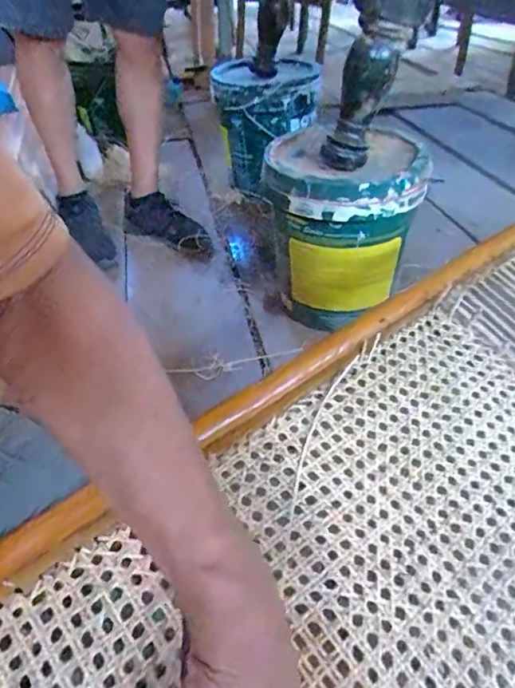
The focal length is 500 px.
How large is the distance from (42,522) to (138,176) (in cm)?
116.5

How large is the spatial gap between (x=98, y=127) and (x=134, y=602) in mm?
1659

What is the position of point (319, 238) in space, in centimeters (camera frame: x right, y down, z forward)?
(11.1, -18.9, 88.9)

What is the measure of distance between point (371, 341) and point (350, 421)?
0.090 m

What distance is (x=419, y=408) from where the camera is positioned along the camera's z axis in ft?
1.393

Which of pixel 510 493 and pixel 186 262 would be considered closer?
pixel 510 493

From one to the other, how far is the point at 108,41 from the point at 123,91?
36.4 cm

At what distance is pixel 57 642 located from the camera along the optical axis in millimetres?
291

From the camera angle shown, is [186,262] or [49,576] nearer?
[49,576]

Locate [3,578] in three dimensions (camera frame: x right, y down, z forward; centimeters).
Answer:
(-15.8, 14.6, 30.9)

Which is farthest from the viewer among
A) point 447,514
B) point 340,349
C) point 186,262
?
point 186,262

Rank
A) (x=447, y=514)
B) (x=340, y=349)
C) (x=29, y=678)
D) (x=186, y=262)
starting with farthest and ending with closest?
(x=186, y=262), (x=340, y=349), (x=447, y=514), (x=29, y=678)

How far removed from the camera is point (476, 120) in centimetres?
246.3

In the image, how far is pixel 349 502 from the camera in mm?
369

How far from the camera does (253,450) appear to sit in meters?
0.384

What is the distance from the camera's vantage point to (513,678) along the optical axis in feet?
1.030

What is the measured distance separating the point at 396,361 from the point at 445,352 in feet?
0.174

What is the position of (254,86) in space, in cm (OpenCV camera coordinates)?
(-0.7, -68.1, 131.5)

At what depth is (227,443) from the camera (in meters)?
0.383

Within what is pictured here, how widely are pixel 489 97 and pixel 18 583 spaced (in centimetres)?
273.6

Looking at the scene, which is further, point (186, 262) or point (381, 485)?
point (186, 262)

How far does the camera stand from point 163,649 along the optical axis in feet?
0.967

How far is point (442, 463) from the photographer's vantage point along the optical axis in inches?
15.63
